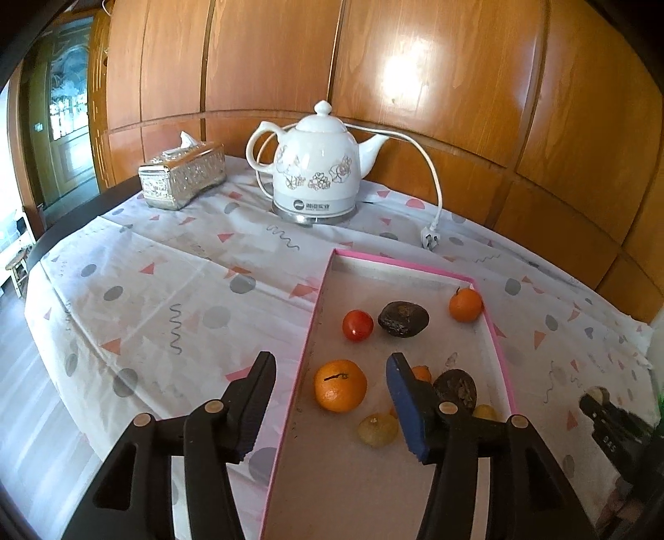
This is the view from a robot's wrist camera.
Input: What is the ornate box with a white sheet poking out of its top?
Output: It is a tissue box.
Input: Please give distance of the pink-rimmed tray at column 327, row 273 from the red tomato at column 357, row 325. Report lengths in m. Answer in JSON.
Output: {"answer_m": 0.074}
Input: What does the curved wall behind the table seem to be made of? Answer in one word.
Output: Wood
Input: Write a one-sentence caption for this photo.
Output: Black robot grippers reach toward a tray of fruits and vegetables on a table covered with a patterned cloth.
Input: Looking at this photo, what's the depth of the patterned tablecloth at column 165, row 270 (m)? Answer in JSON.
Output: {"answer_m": 0.285}
